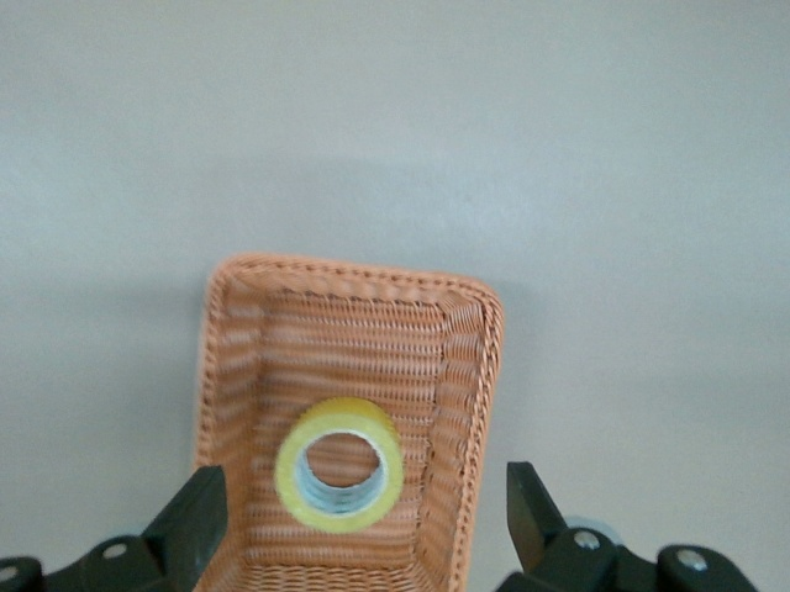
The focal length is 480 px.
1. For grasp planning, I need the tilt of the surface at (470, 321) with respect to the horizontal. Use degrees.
Roughly 64 deg.
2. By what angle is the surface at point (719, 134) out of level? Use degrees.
Roughly 0 deg.
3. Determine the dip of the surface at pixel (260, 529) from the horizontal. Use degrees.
Roughly 3 deg.
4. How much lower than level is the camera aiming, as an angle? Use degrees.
Roughly 83 deg.
